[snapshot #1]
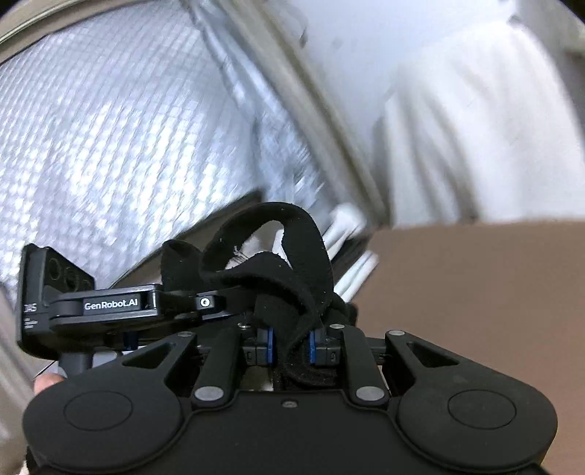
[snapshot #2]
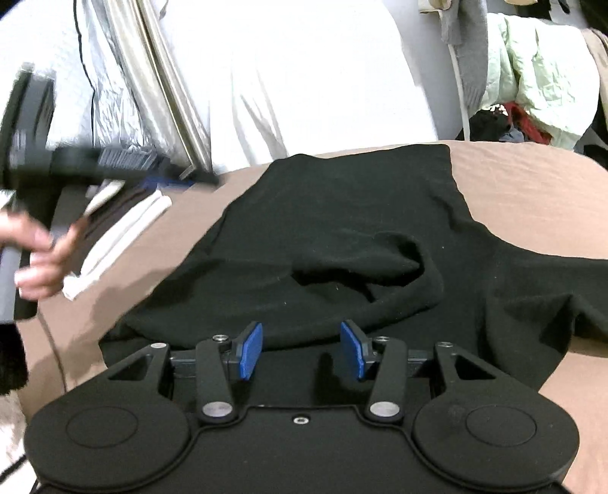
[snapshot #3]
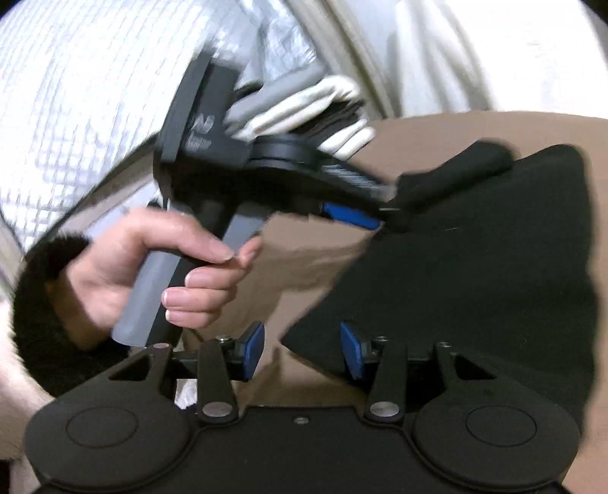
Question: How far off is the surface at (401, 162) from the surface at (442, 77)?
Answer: 22.6 inches

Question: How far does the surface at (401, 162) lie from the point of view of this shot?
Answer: 18.0 inches

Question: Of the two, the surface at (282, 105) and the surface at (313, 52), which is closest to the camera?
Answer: The surface at (282, 105)

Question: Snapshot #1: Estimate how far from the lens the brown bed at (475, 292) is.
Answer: 17.6 inches

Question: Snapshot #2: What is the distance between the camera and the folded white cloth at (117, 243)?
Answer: 21.4 inches

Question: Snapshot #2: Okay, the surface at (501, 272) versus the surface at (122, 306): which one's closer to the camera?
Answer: The surface at (501, 272)

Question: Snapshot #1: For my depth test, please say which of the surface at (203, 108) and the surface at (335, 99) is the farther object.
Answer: The surface at (335, 99)

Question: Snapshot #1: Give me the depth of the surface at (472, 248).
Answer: 22.5 inches

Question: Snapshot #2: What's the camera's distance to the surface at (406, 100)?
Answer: 27.6 inches

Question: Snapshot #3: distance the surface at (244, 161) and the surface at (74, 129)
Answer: 44.4 inches

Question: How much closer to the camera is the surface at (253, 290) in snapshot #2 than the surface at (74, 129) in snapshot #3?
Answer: 18.0 inches

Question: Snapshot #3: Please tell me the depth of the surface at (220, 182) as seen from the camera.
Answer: 5.5 inches

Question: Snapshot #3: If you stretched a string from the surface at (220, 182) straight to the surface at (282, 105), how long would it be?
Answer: 16.7 inches

